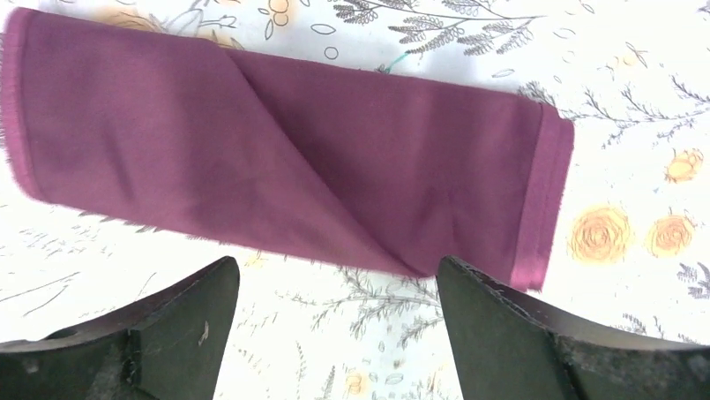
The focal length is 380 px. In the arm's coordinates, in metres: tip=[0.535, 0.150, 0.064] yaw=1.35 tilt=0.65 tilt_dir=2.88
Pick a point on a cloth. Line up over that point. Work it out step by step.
Cloth: at (186, 136)
Where the gripper would land: (336, 236)
Gap right in the picture: about -0.067 m
Gap up in the picture: about 0.048 m
Picture right, in the arm's axes = (cos(yaw), sin(yaw)) = (cos(1.35), sin(1.35)) = (0.219, 0.976)
Picture up, in the arm's axes = (-sin(yaw), cos(yaw)) = (-0.976, 0.219)
Move = gap right * picture right + gap up * picture up = -0.067 * (0.219, 0.976) + 0.048 * (-0.976, 0.219) = (-0.062, -0.055) m
New position = tip + move = (0.535, 0.150) + (-0.062, -0.055) = (0.473, 0.095) m
Distance to move = sqrt((-0.062)^2 + (-0.055)^2) = 0.083 m
Already lined up (within 0.02 m)? 0.083 >= 0.02, so no
